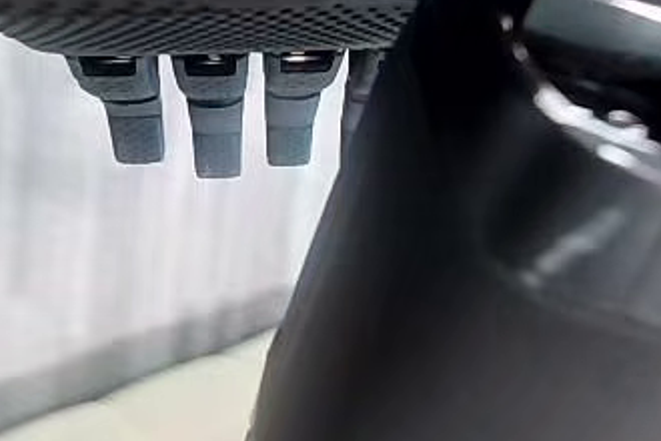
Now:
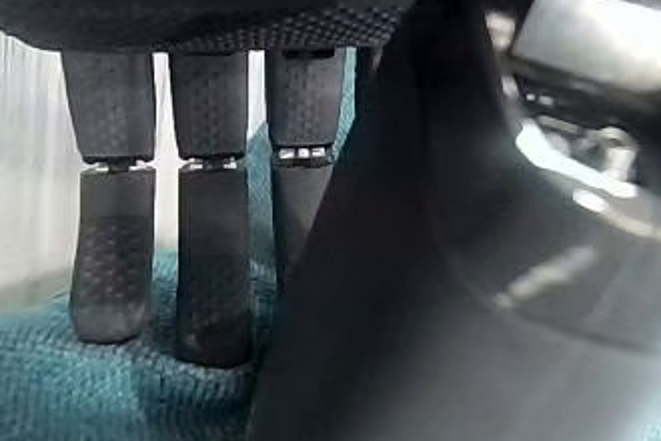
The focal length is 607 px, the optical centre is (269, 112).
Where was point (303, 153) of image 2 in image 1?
hidden
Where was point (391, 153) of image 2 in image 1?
on the gripper
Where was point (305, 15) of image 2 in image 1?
on the gripper
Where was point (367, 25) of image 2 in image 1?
on the gripper
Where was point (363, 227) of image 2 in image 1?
on the gripper
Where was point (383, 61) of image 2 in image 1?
on the gripper
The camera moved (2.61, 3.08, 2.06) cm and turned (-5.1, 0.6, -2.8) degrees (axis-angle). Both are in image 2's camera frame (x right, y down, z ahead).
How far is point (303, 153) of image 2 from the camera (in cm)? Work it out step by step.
Same point in image 1: hidden, so can't triangulate
Depth by eye: about 13.2 cm
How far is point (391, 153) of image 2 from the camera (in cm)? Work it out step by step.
Same point in image 1: it moves with the camera, so can't triangulate
Depth by eye: about 6.4 cm
